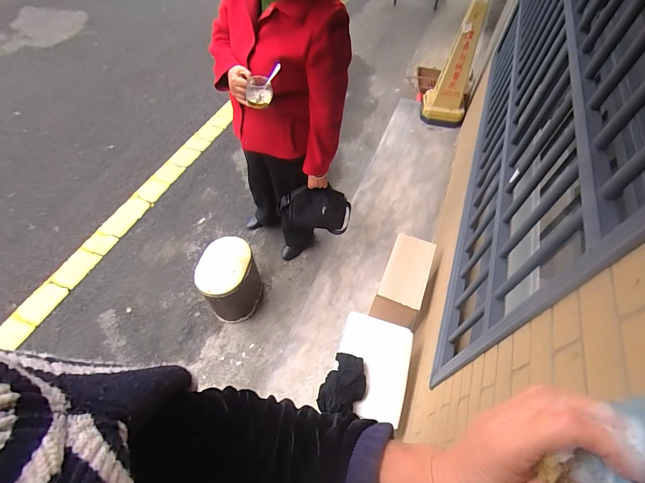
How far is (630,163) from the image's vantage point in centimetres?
37.8

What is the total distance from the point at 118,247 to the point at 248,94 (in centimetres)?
144.2

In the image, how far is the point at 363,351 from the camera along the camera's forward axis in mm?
1139

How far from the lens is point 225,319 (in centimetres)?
168.1

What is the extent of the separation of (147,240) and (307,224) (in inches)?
42.99

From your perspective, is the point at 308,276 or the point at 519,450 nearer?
the point at 519,450

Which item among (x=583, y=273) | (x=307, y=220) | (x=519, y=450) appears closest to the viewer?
(x=519, y=450)

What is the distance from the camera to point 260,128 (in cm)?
120.8

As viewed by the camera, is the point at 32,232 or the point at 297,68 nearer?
the point at 297,68

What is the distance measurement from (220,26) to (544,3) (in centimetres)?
117.9

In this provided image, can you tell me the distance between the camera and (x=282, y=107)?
43.44 inches

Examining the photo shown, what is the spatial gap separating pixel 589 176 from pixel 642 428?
1.186ft

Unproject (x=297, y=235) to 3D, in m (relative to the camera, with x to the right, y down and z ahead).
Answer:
(-0.149, -0.033, 1.904)

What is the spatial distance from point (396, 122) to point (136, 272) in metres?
2.00

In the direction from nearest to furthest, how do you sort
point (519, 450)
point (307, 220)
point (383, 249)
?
point (519, 450) < point (307, 220) < point (383, 249)

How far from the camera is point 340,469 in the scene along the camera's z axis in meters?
0.28

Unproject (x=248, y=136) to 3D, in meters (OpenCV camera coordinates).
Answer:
(-0.289, -0.405, 1.268)

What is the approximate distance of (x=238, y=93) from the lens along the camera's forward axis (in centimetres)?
106.4

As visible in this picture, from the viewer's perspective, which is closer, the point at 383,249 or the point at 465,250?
the point at 465,250

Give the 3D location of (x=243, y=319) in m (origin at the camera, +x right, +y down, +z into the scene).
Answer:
(-0.402, 0.398, 1.669)

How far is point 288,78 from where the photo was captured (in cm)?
104.0

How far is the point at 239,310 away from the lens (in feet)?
5.63

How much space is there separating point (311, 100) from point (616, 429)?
104.8 cm
